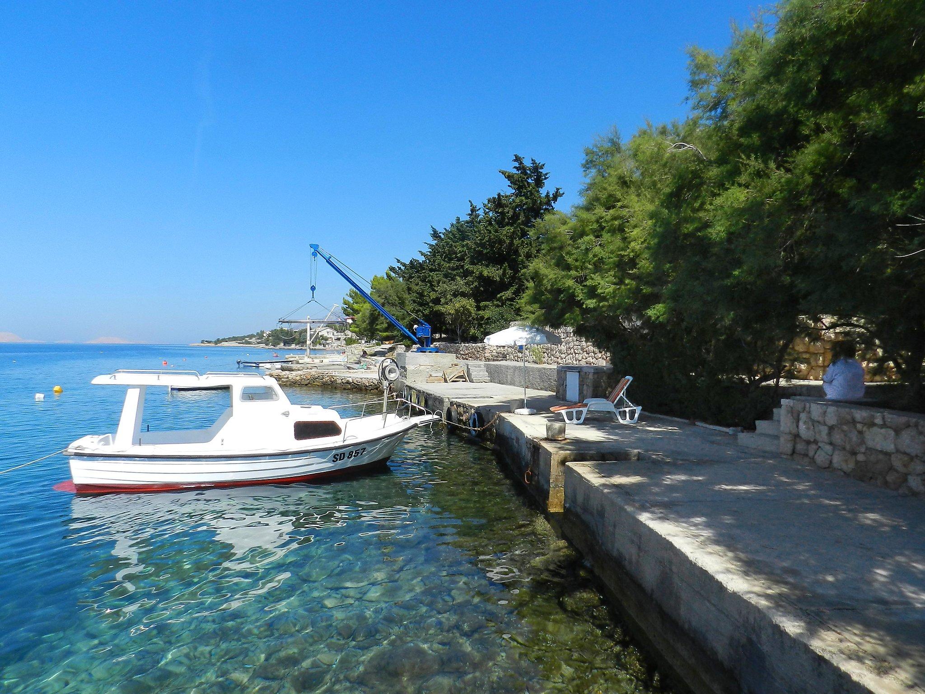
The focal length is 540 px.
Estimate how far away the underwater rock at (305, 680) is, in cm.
464.5
